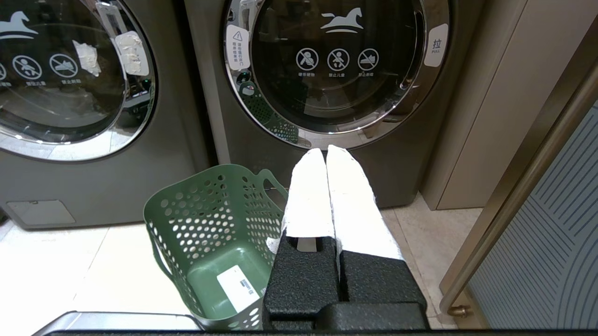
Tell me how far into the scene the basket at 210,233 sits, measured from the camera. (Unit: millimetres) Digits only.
857
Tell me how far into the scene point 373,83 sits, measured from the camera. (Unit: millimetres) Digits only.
748
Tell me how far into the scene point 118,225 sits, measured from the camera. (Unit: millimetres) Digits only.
993
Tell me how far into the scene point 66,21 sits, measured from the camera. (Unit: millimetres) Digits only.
620
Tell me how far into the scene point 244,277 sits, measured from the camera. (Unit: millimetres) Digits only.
860
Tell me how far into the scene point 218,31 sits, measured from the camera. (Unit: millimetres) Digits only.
640
